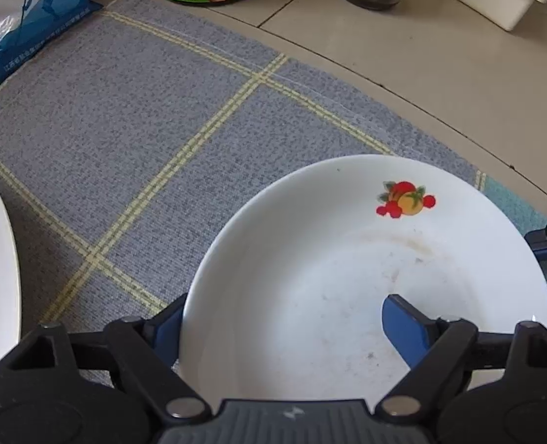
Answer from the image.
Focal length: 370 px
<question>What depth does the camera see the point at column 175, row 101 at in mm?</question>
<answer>Somewhere near 210 millimeters.</answer>
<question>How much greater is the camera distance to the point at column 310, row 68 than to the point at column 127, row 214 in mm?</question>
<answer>by 58 millimeters</answer>
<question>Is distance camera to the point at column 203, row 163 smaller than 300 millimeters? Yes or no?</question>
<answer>yes</answer>
